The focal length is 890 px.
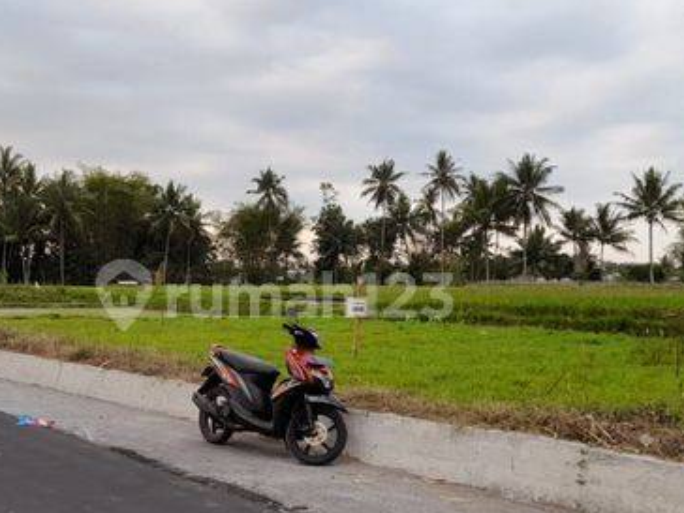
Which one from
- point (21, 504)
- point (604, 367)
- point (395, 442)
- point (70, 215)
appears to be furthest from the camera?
point (70, 215)

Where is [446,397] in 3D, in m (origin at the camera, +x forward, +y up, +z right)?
(9.12, -1.44, 1.05)

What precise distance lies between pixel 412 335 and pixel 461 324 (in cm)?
696

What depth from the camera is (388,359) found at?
1517cm

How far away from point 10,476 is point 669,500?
15.2 feet

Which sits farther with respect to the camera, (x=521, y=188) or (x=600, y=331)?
(x=521, y=188)

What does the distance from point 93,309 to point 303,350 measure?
3655 centimetres

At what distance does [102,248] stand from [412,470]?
74645mm

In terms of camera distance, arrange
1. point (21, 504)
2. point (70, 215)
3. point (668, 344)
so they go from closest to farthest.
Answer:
1. point (21, 504)
2. point (668, 344)
3. point (70, 215)

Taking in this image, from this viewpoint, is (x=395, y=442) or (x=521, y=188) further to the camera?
(x=521, y=188)

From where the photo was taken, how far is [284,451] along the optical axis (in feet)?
26.7

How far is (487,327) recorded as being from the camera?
86.3ft

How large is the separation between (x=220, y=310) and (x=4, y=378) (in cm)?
2275

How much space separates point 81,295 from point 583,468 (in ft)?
156

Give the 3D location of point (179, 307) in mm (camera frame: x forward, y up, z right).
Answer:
(38569, -2232, -7139)

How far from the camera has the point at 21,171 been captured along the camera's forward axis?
2924 inches

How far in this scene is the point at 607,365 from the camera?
15.3 m

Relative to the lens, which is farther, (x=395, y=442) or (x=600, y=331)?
(x=600, y=331)

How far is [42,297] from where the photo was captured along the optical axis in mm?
48008

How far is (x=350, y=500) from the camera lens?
20.3ft

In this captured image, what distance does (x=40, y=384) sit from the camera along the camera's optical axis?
12.9 meters

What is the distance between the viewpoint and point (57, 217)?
71.8m

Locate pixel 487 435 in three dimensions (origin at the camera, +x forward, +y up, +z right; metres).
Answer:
(6.83, -1.36, 1.10)
